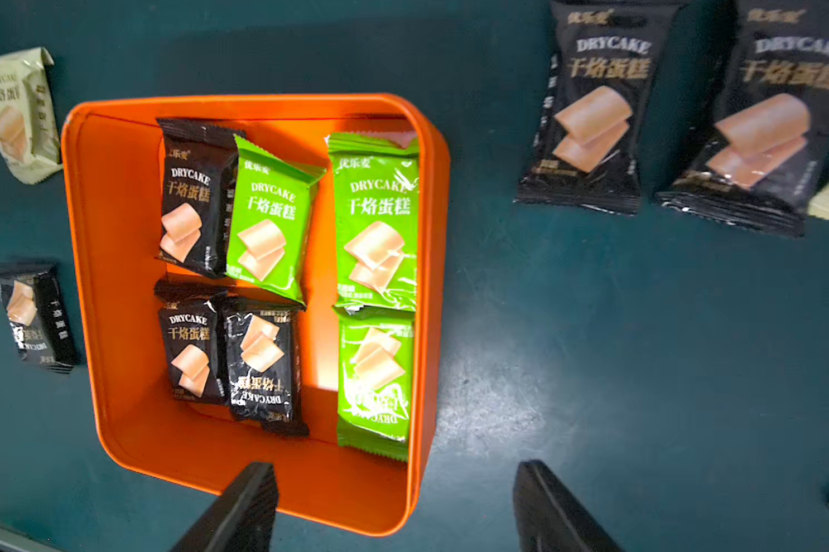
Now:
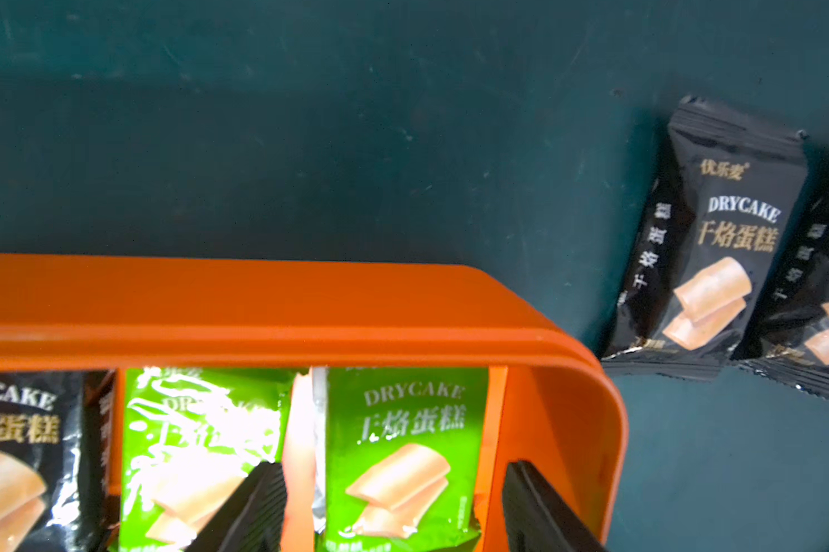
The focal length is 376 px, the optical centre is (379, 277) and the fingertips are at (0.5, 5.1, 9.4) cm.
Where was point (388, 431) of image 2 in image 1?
[365, 211]
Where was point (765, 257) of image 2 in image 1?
[640, 84]
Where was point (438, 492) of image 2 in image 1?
[398, 264]
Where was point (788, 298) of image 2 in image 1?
[696, 128]
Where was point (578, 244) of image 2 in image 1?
[498, 101]
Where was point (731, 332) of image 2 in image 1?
[620, 153]
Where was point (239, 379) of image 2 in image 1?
[285, 180]
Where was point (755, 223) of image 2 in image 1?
[625, 56]
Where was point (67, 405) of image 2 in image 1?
[213, 183]
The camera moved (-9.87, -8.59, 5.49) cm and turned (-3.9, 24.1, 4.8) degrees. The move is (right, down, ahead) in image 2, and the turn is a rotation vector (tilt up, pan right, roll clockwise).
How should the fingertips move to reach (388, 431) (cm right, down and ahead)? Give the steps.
In image 1: (365, 211)
Lens distortion: small
Without the rotation = (365, 211) rotated by (3.9, -24.1, -4.8) degrees = (184, 183)
Shift in y = 183 - 431 = -248 px
Pixels from centre = 183 - 277 = -94 px
Depth = (focal length * move down - pixels from centre * move ahead) / shift = (376 * (-8.59) - (-94) * 5.49) / (-248) = (-3229.84 - (-516.06)) / (-248) = -2713.78 / (-248) = 10.9 cm
Right of the camera ~ 0.3 cm
Down from the camera ~ 4.2 cm
From the fingertips = (right, down, depth) - fingertips = (0.3, 4.2, 10.9) - (0.5, 5.1, 9.4) = (-0.2, -0.9, 1.5) cm
Between the fingers? no
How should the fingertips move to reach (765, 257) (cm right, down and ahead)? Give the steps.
In image 1: (640, 84)
Lens distortion: small
Without the rotation = (640, 84) rotated by (3.9, -24.1, -4.8) degrees = (440, 72)
Shift in x = 440 - 765 = -325 px
Pixels from centre = 440 - 379 = 61 px
Depth = (focal length * move right - pixels from centre * move ahead) / shift = (376 * (-9.87) - 61 * 5.49) / (-325) = (-3711.12 - 334.89) / (-325) = -4046.01 / (-325) = 12.4 cm
Right of the camera = (x - centre x) * depth / focal length = (765 - 379) * 12.4 / 376 = 12.7 cm
Down from the camera = (y - centre y) * depth / focal length = (257 - 277) * 12.4 / 376 = -0.7 cm
From the fingertips = (right, down, depth) - fingertips = (12.7, -0.7, 12.4) - (0.5, 5.1, 9.4) = (12.2, -5.8, 3.0) cm
Between the fingers? no
